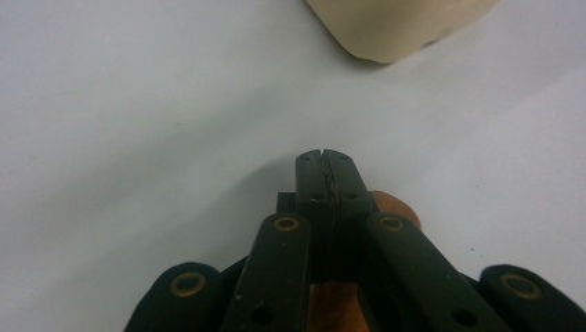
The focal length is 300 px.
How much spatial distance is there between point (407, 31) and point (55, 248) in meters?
0.155

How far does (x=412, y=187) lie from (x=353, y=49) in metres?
0.063

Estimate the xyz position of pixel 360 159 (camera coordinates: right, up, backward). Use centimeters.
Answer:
(2.8, 0.3, -12.5)

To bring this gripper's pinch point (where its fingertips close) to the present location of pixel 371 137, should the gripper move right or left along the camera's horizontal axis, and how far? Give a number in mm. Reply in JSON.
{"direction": "right", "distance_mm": 24}

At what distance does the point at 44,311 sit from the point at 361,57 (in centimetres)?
15.7

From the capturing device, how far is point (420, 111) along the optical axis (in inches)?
5.18

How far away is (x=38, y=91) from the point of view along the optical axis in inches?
5.19

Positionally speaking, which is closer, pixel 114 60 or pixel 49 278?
pixel 49 278

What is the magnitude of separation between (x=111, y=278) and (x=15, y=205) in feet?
0.164

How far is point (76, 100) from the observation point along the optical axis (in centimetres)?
13.1

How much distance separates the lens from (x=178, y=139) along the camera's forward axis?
0.416ft

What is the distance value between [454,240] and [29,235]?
165 millimetres

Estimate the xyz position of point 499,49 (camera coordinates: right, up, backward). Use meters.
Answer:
(0.098, 0.056, -0.141)

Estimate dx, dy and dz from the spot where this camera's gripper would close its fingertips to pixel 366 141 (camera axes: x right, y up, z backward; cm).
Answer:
(2.2, 1.8, -1.4)

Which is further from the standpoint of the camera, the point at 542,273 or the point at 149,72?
the point at 149,72

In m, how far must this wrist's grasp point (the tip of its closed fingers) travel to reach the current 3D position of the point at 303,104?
0.039

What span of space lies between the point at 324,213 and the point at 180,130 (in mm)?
80

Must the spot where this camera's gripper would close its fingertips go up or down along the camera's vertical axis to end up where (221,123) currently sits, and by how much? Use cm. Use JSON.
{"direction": "up", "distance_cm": 2.6}

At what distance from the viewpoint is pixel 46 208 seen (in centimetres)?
11.8

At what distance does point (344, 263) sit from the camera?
3.11 inches

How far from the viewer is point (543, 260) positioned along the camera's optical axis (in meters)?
0.115

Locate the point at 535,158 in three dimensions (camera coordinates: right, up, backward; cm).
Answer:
(10.3, 0.3, -12.6)

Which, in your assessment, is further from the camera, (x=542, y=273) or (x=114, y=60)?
(x=114, y=60)

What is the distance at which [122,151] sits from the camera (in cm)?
12.5

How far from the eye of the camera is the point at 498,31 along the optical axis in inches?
5.65
